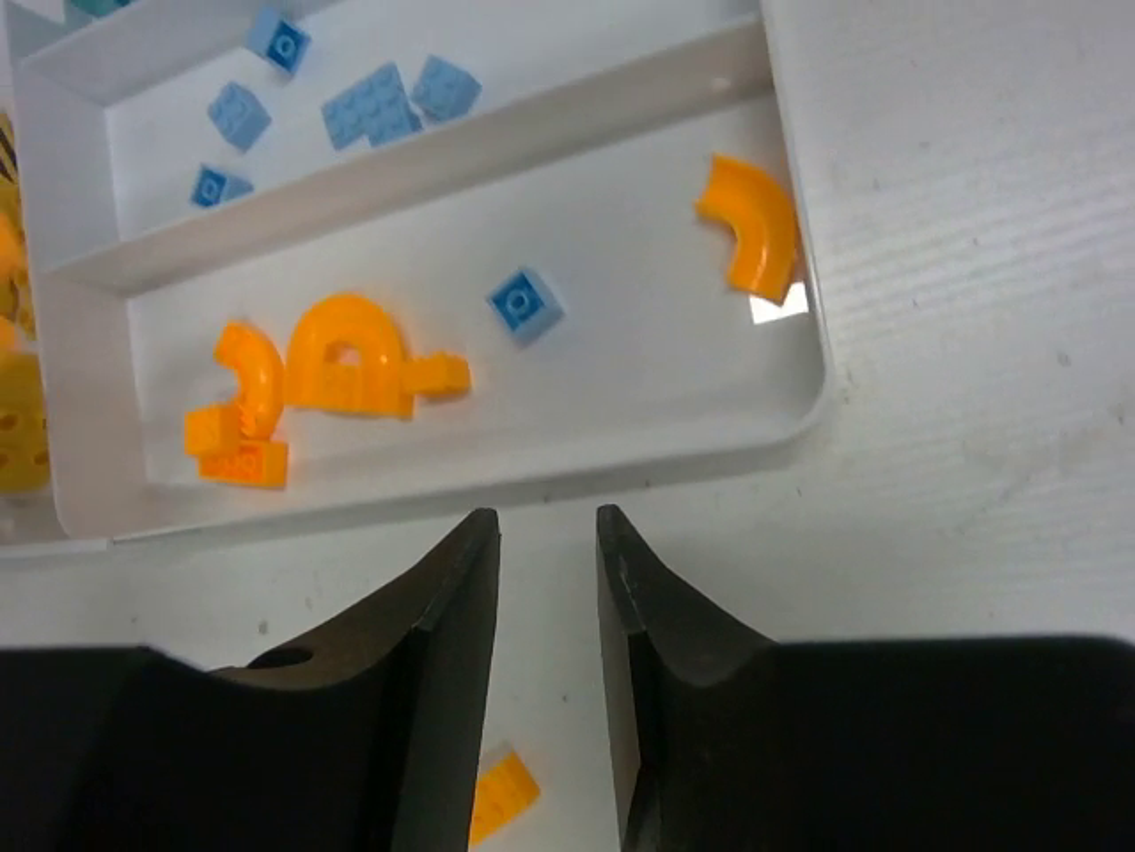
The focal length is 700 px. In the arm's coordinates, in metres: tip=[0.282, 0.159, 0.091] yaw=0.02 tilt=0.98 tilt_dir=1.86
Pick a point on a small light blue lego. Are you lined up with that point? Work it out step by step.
Small light blue lego: at (525, 306)
Going straight down, the gripper lands at: (639, 506)
Error right in the picture ~ -0.029 m
Error up in the picture ~ 0.061 m
Picture right, in the arm's axes = (cos(yaw), sin(yaw)) = (cos(0.02), sin(0.02)) = (1.000, 0.020)
Picture up, in the arm's axes = (-sin(yaw), cos(yaw)) = (-0.020, 1.000)
Move = error right * picture right + error up * picture up = -0.029 * (1.000, 0.020) + 0.061 * (-0.020, 1.000) = (-0.030, 0.060) m
New position = tip + move = (0.282, 0.159) + (-0.030, 0.060) = (0.252, 0.219) m
Distance to move = sqrt((-0.030)**2 + 0.060**2) = 0.067 m
Lined up (within 0.02 m)? 0.067 >= 0.02, so no
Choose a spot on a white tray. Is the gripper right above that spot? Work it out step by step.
White tray: at (573, 176)
Going straight down, the gripper lands at: (639, 506)
Error right in the picture ~ -0.017 m
Error up in the picture ~ 0.102 m
Picture right, in the arm's axes = (cos(yaw), sin(yaw)) = (cos(0.02), sin(0.02)) = (1.000, 0.020)
Picture up, in the arm's axes = (-sin(yaw), cos(yaw)) = (-0.020, 1.000)
Move = error right * picture right + error up * picture up = -0.017 * (1.000, 0.020) + 0.102 * (-0.020, 1.000) = (-0.019, 0.102) m
New position = tip + move = (0.282, 0.159) + (-0.019, 0.102) = (0.263, 0.261) m
Distance to move = sqrt((-0.019)**2 + 0.102**2) = 0.104 m
Lined up (within 0.02 m)? 0.104 >= 0.02, so no
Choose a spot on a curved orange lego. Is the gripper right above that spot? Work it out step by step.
Curved orange lego: at (742, 199)
Going straight down, the gripper lands at: (639, 506)
Error right in the picture ~ 0.035 m
Error up in the picture ~ 0.085 m
Picture right, in the arm's axes = (cos(yaw), sin(yaw)) = (cos(0.02), sin(0.02)) = (1.000, 0.020)
Picture up, in the arm's axes = (-sin(yaw), cos(yaw)) = (-0.020, 1.000)
Move = error right * picture right + error up * picture up = 0.035 * (1.000, 0.020) + 0.085 * (-0.020, 1.000) = (0.033, 0.086) m
New position = tip + move = (0.282, 0.159) + (0.033, 0.086) = (0.315, 0.245) m
Distance to move = sqrt(0.033**2 + 0.086**2) = 0.092 m
Lined up (within 0.02 m)? 0.092 >= 0.02, so no
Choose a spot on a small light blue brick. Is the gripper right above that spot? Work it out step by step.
Small light blue brick: at (238, 114)
Going straight down, the gripper lands at: (639, 506)
Error right in the picture ~ -0.139 m
Error up in the picture ~ 0.140 m
Picture right, in the arm's axes = (cos(yaw), sin(yaw)) = (cos(0.02), sin(0.02)) = (1.000, 0.020)
Picture up, in the arm's axes = (-sin(yaw), cos(yaw)) = (-0.020, 1.000)
Move = error right * picture right + error up * picture up = -0.139 * (1.000, 0.020) + 0.140 * (-0.020, 1.000) = (-0.142, 0.137) m
New position = tip + move = (0.282, 0.159) + (-0.142, 0.137) = (0.140, 0.296) m
Distance to move = sqrt((-0.142)**2 + 0.137**2) = 0.197 m
Lined up (within 0.02 m)? 0.197 >= 0.02, so no
